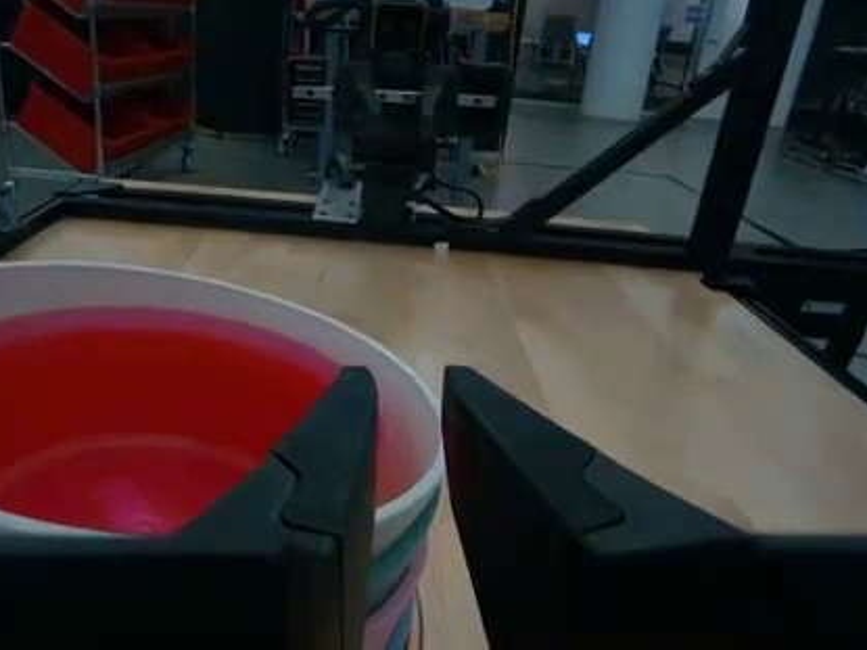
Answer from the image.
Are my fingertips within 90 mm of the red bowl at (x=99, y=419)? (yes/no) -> No
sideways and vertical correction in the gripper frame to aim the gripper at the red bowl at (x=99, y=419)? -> Left by 94 mm; down by 63 mm
